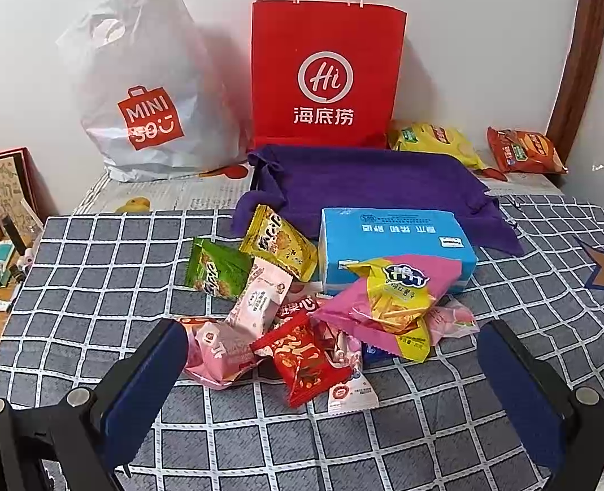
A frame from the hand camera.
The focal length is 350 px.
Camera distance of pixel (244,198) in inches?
17.0 inches
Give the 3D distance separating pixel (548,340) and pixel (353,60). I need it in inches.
18.1 inches
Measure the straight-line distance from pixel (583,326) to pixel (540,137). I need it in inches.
20.8 inches
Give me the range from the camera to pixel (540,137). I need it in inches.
24.8 inches
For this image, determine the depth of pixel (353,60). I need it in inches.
18.4 inches
